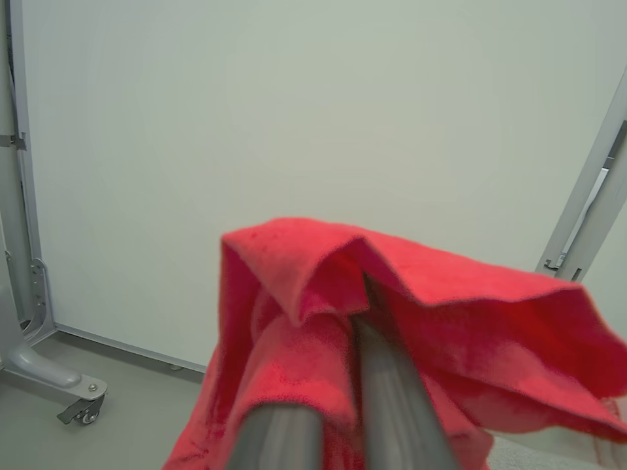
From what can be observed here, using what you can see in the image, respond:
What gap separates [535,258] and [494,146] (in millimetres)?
213

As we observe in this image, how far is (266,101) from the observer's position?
0.521 m

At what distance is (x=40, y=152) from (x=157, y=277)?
328 mm

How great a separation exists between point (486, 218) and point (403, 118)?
0.727ft

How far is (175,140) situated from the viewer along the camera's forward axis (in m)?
0.574

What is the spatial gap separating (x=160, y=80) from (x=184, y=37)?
0.081 metres

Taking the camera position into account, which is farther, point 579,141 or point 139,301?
point 139,301

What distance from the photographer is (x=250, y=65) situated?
19.86 inches

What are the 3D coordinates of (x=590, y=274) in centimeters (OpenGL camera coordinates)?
(48.5, -6.9, -52.4)

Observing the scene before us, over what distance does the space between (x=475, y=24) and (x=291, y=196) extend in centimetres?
38.0

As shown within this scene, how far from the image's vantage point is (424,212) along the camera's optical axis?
54.4 centimetres

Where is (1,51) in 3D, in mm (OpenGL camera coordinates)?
(-534, 315, -540)

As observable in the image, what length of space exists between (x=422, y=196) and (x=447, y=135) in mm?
104

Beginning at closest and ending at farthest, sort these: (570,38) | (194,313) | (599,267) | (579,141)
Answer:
(570,38)
(579,141)
(599,267)
(194,313)

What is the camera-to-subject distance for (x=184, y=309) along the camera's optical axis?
0.694 metres

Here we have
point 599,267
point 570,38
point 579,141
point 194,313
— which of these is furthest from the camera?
point 194,313

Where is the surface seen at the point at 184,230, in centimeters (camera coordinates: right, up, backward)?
(-25.0, 0.8, -63.4)

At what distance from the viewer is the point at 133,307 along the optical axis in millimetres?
716

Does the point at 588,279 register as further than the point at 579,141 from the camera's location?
Yes

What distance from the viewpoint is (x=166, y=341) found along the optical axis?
0.732 meters

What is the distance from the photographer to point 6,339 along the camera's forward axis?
24.55 inches

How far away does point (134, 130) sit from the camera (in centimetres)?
58.0
